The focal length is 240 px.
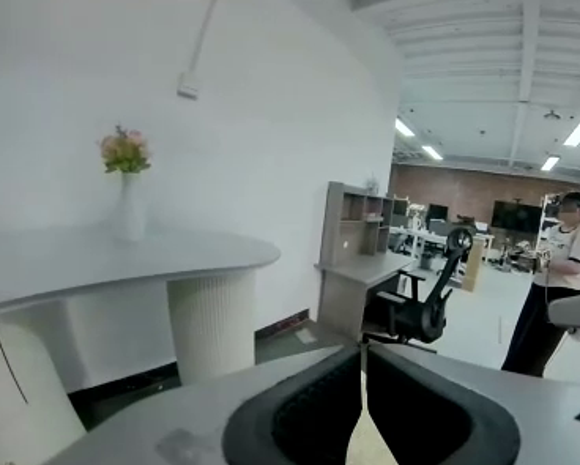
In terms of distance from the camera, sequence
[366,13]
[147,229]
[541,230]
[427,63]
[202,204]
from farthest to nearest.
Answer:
1. [541,230]
2. [427,63]
3. [366,13]
4. [202,204]
5. [147,229]

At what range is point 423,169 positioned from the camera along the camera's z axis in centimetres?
450.6

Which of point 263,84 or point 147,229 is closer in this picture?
point 147,229

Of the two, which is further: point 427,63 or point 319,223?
point 427,63

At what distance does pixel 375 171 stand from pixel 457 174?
346.5cm

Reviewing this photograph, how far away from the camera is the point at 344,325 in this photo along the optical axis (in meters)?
1.584

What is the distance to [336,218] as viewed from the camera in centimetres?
157.3

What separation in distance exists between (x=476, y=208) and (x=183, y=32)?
17.397 feet

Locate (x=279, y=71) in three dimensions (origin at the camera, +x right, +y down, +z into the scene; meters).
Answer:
(-0.092, -0.843, 1.137)

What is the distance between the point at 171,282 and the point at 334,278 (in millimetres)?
1164

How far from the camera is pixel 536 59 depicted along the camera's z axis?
1.075m

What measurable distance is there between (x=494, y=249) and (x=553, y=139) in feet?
8.685

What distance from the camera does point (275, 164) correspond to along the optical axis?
4.174 ft

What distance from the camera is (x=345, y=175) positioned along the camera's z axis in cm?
170.5

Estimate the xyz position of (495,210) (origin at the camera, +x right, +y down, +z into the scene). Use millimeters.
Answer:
(4248, -467, 3752)

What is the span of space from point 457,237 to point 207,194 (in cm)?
138.7

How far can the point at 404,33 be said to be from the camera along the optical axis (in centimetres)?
159.0

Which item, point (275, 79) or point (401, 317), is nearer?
point (275, 79)

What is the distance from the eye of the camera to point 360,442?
412mm

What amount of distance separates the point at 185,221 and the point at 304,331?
1026mm

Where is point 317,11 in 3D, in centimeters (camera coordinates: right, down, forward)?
(8.4, -136.3, 115.6)

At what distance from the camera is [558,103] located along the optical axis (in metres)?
1.394

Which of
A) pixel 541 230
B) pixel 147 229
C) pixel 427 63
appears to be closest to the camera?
pixel 147 229
